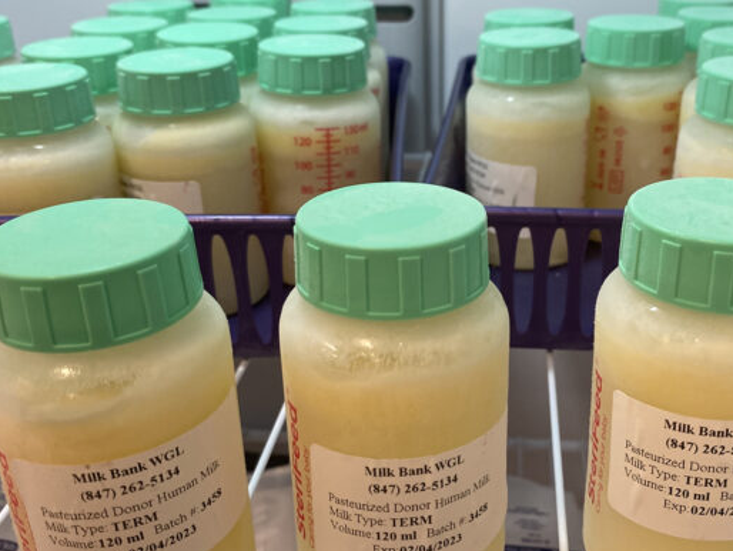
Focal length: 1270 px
Question: Where along the depth axis is the bottle at column 191, row 147, counting from the camera?
Answer: 40.7 cm.

Question: Where along the depth axis is the purple plastic crate at column 578, row 283, counting from the camera?
Answer: 40.1 cm.

Question: Where along the depth axis is pixel column 117, row 436, counting from the camera?
Answer: 30.1 cm.

Question: Where along the depth axis is the white label at column 131, row 507, counting from the camera?
Answer: 30.7 cm.

Question: Where along the depth axis is pixel column 19, row 166, counting from the camera?
Answer: 39.2 cm.

Question: Where along the depth axis is the green lid at column 86, row 276, counting from the camera?
Answer: 28.8 cm.

Question: Depth reading at pixel column 432, row 378?
Answer: 30.7 cm.

Question: What distance is pixel column 408, row 500 from the camera at?
Answer: 31.7 cm.

